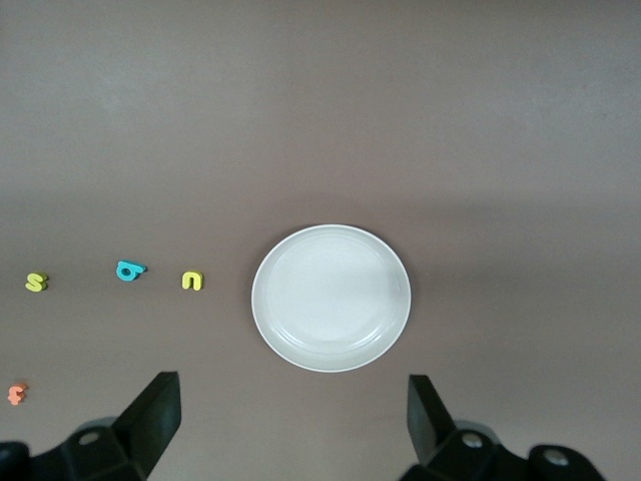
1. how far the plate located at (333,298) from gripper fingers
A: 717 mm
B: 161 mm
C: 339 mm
C
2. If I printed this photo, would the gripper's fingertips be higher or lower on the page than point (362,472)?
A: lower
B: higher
B
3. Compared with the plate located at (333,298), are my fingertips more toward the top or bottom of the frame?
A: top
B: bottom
B
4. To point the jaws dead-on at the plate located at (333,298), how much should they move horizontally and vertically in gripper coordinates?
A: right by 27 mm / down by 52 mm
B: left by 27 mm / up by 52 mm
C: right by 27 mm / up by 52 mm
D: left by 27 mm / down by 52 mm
A
